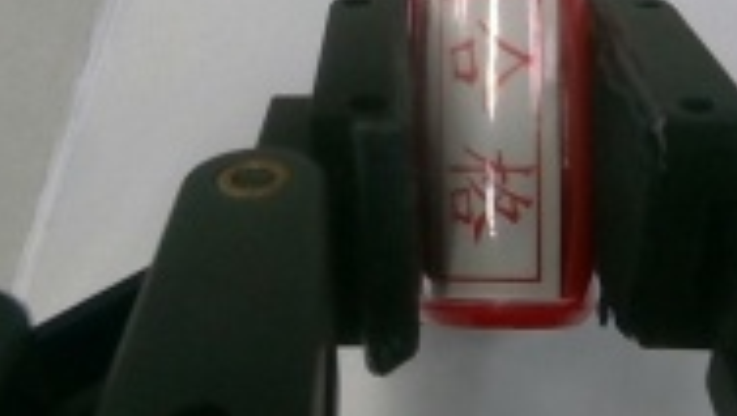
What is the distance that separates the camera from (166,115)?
0.442 feet

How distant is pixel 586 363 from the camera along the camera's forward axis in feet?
0.42

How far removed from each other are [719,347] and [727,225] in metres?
0.01

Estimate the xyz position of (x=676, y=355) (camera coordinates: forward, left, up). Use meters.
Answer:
(0.127, -0.046, -0.022)

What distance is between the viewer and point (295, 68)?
0.13 m

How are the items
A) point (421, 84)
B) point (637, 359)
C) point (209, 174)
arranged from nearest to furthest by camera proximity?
point (209, 174) → point (421, 84) → point (637, 359)

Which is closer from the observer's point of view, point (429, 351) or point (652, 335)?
point (652, 335)

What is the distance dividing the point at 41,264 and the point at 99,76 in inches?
1.19

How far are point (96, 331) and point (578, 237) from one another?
0.05 metres

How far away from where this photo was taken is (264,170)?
8.3 cm

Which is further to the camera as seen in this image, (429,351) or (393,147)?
(429,351)

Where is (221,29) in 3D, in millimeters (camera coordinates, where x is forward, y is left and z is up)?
(135, 23, 28)

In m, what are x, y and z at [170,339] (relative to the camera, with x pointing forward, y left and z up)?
(0.063, 0.014, -0.009)

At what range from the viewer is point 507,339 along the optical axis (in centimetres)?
12.9

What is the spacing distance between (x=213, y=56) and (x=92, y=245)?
0.03 metres

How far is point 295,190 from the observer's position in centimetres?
7.9

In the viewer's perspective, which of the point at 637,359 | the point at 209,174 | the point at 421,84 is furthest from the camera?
the point at 637,359

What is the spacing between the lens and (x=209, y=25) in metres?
0.14

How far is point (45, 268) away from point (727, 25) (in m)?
0.11

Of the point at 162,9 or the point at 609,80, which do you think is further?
the point at 162,9

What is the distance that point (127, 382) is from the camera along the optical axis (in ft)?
0.20

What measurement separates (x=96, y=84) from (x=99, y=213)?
0.02 meters

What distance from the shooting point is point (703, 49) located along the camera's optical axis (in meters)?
0.09
